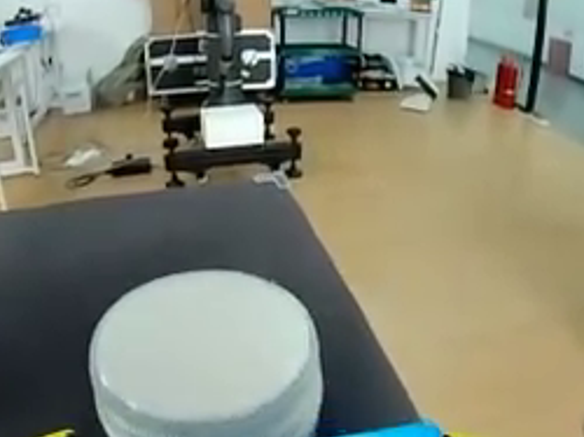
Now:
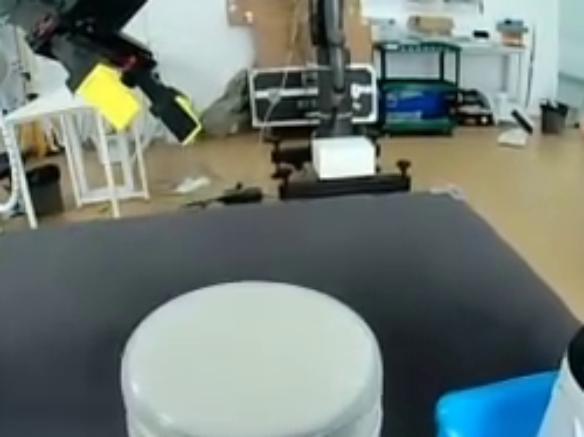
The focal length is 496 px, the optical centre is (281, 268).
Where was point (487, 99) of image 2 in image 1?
[391, 64]
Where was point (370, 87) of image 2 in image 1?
[268, 53]
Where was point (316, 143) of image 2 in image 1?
[205, 112]
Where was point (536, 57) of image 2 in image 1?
[442, 22]
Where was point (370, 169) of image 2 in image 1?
[259, 137]
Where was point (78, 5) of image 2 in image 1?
out of view
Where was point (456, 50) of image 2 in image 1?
[359, 15]
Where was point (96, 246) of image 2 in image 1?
out of view
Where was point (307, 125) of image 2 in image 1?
[198, 92]
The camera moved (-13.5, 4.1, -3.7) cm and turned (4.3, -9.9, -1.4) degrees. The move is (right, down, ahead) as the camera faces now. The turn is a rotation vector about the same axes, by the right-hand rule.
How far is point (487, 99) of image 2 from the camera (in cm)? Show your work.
Match in image 1: (391, 64)
Lens distortion: too large to triangulate
Depth ≈ 399.3 cm
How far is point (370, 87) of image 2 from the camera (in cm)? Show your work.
Match in image 1: (268, 53)
Lens distortion: too large to triangulate
Depth ≈ 346.2 cm
